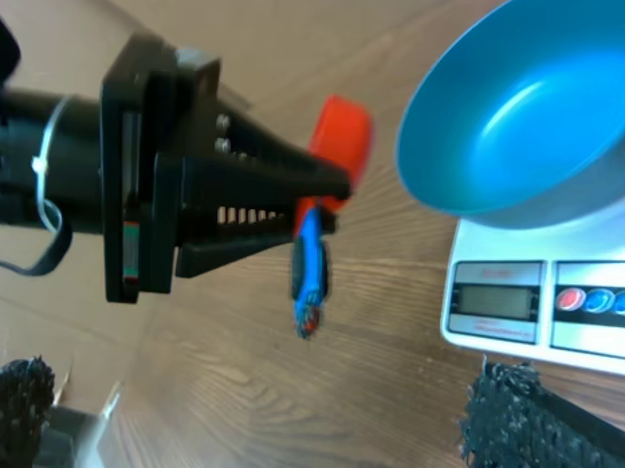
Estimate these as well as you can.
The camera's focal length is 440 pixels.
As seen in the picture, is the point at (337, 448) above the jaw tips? No.
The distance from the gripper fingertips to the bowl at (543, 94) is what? 33.1 cm.
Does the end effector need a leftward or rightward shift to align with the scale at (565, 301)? Right.
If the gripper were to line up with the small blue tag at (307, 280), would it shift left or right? Right.
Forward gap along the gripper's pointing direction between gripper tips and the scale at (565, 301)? 15.3 cm.
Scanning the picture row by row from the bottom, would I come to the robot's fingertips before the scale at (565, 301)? Yes.
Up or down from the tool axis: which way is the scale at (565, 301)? Down.
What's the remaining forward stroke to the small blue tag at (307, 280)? 5.4 cm.
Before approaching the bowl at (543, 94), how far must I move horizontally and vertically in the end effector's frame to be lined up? Right by 20.4 cm, up by 2.6 cm.
